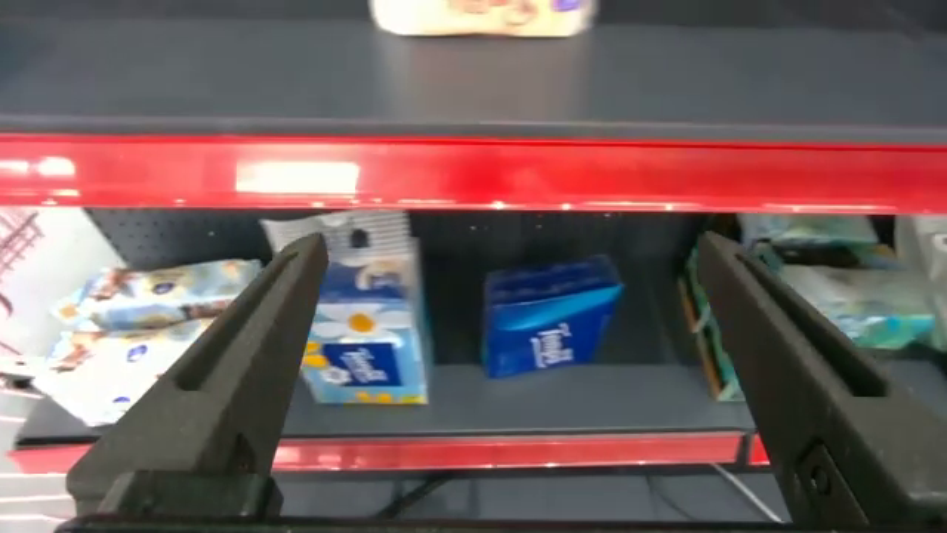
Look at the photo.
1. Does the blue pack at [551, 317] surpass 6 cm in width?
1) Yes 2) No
1)
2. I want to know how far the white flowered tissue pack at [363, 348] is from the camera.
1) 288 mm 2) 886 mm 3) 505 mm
3)
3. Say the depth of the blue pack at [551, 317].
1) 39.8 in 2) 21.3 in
2)
